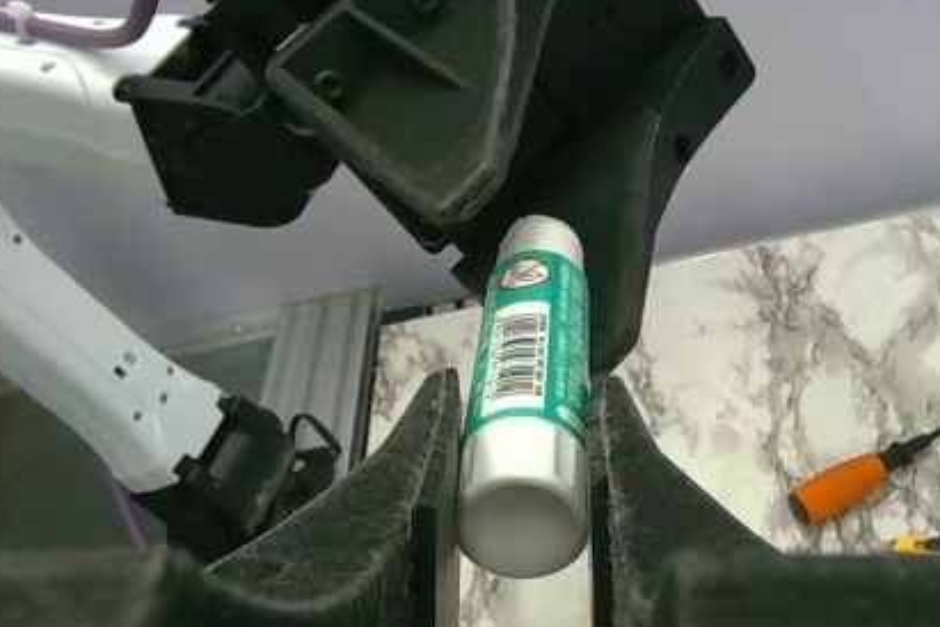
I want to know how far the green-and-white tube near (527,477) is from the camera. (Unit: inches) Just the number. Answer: 4.6
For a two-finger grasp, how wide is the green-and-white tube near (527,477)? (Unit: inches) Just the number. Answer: 0.7
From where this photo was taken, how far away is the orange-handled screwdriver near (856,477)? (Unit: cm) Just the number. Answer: 57.2
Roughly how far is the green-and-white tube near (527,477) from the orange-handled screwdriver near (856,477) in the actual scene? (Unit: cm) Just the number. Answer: 50.3
